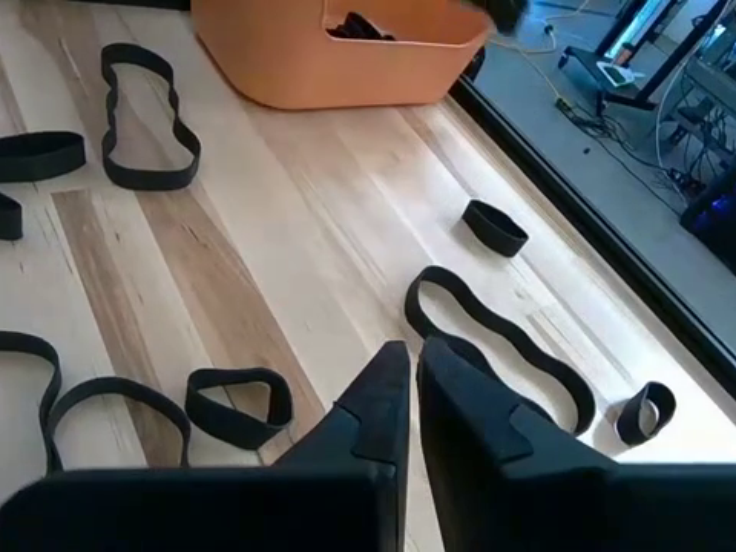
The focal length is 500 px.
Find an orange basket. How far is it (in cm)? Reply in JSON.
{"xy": [295, 68], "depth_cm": 38.0}
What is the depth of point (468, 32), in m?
0.500
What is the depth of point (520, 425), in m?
0.068
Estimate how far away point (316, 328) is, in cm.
29.4
